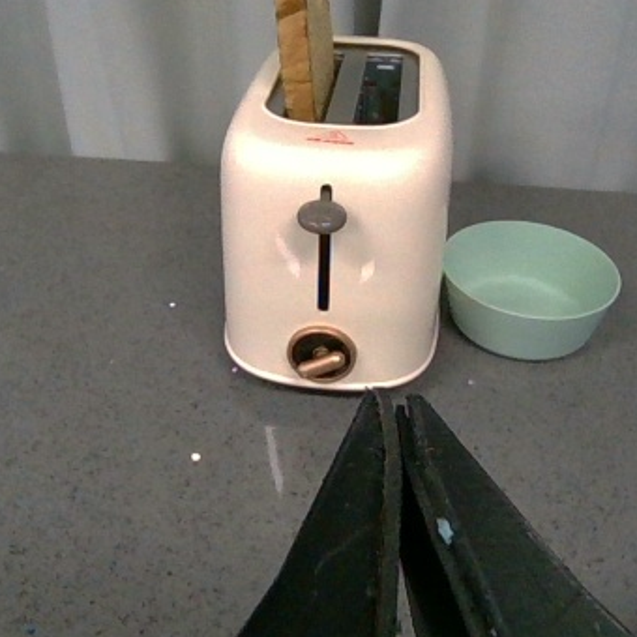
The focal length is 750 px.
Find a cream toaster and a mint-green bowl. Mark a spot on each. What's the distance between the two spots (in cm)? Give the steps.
Cream toaster: pixel (332, 203), depth ~ 36.2 cm
Mint-green bowl: pixel (533, 287), depth ~ 55.6 cm
Offset in the image plane ~ 15.9 cm
Depth offset = 55.6 - 36.2 = 19.4 cm
Total distance = sqrt(offset in the image plane**2 + depth offset**2) = sqrt(15.9**2 + 19.4**2) = 25.1 cm
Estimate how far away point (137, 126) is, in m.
0.73
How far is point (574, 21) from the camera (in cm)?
62.6
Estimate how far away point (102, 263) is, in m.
0.59
